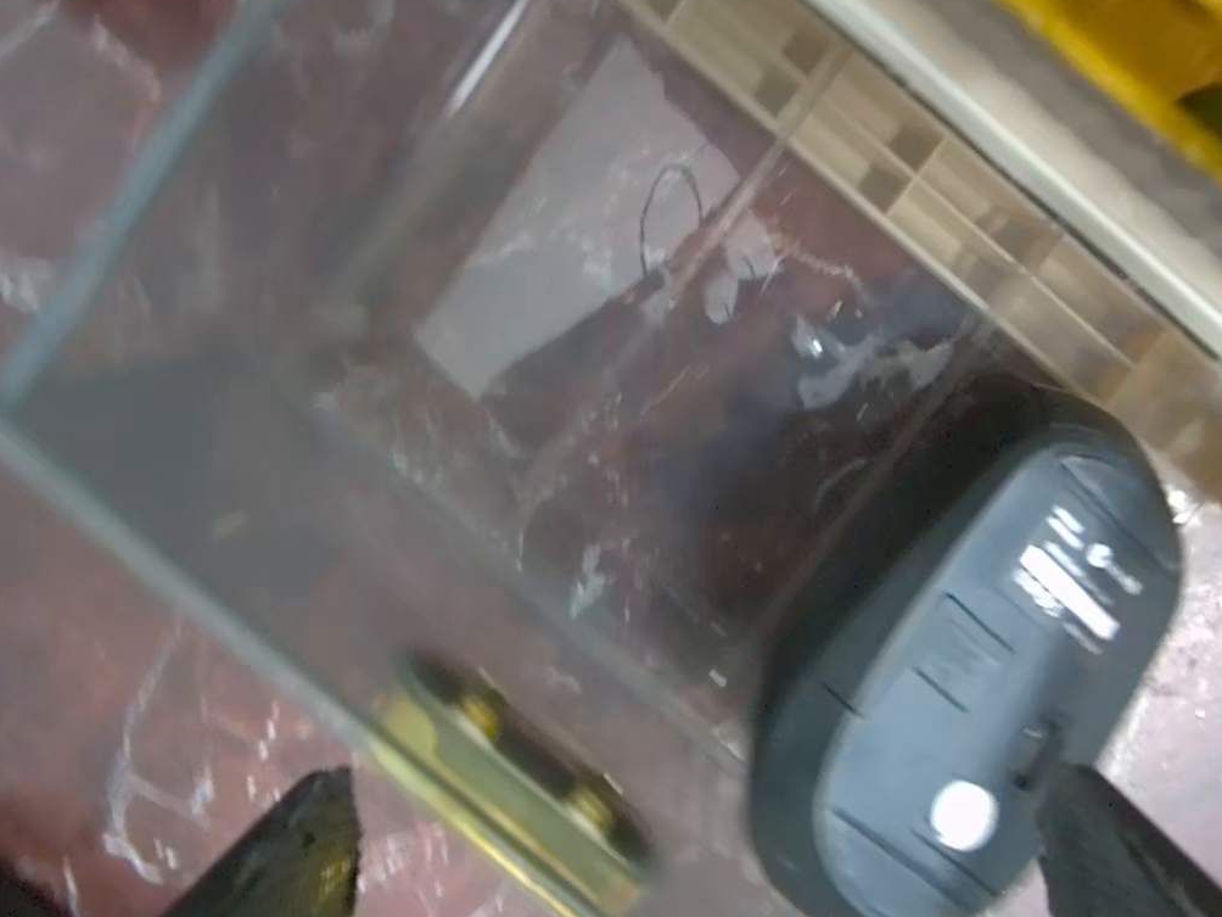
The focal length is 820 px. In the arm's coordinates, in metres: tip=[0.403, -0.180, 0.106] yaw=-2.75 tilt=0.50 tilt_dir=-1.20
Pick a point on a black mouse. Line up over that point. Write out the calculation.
Black mouse: at (962, 660)
Spot straight below the gripper: (694, 592)
Offset right in the image ≈ 0.046 m
Offset up in the image ≈ -0.001 m
Image right, in the arm's axes = (cos(yaw), sin(yaw)) = (cos(-2.75), sin(-2.75)) = (-0.924, -0.382)
Image up, in the arm's axes = (-sin(yaw), cos(yaw)) = (0.382, -0.924)
Move = offset right × image right + offset up × image up = 0.046 × (-0.924, -0.382) + (-0.001) × (0.382, -0.924) = (-0.043, -0.017) m
New position = tip + move = (0.403, -0.180) + (-0.043, -0.017) = (0.360, -0.197) m
Distance to move = √((-0.043)² + (-0.017)²) = 0.046 m
Already lined up (within 0.02 m)? 0.046 ≥ 0.02, so no
